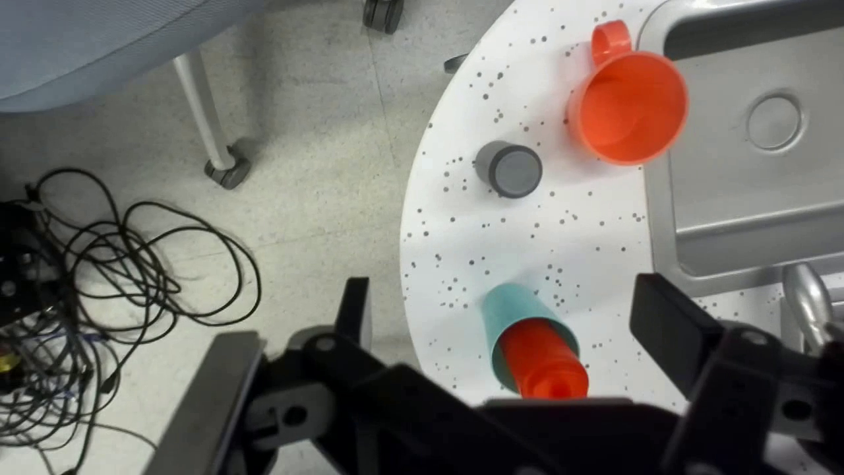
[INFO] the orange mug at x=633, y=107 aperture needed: 6 centimeters
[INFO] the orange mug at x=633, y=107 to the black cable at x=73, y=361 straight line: 108 centimeters
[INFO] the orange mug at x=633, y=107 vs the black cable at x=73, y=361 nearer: the orange mug
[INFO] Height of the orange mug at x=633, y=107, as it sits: 4 centimeters
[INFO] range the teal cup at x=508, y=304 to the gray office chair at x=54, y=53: 39 centimeters
